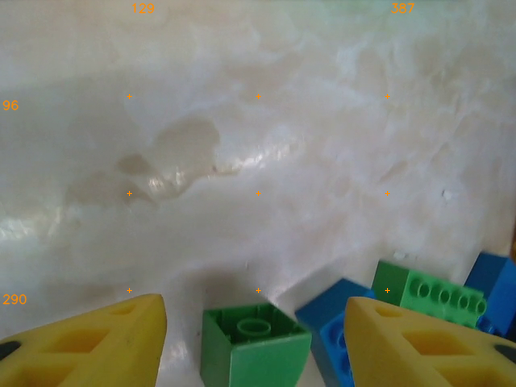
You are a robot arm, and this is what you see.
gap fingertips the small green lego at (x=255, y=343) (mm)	18
